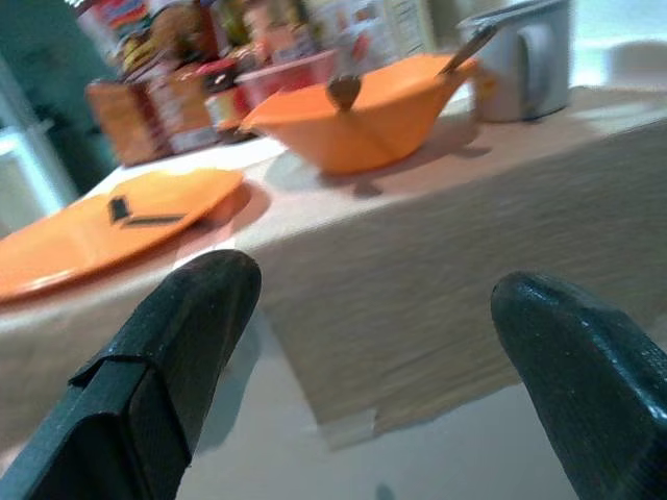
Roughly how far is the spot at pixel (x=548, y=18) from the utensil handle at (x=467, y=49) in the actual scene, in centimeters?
5.5cm.

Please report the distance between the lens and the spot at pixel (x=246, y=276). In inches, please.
3.9in.

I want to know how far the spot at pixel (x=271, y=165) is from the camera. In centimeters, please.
41.3cm.

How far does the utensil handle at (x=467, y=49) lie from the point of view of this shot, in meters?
0.313m.

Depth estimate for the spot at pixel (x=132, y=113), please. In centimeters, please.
59.4cm.

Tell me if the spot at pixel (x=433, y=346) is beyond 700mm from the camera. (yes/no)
No.

